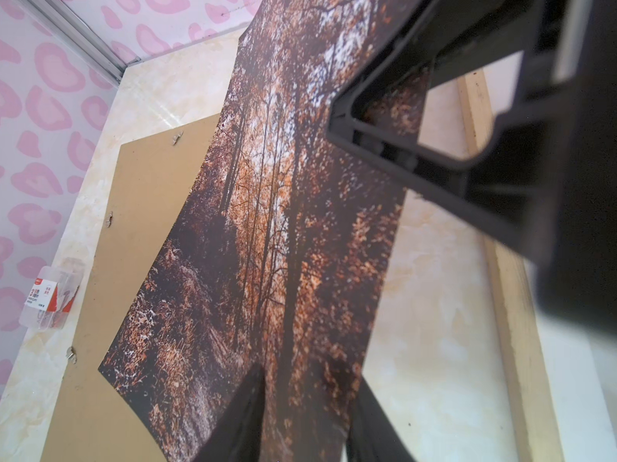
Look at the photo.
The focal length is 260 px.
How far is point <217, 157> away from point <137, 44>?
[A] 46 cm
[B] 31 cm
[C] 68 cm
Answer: [A] 46 cm
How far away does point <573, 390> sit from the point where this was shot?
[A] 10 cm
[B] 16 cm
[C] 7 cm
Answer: [B] 16 cm
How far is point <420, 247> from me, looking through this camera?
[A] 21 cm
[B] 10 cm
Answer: [A] 21 cm
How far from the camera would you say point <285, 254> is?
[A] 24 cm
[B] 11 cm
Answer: [B] 11 cm
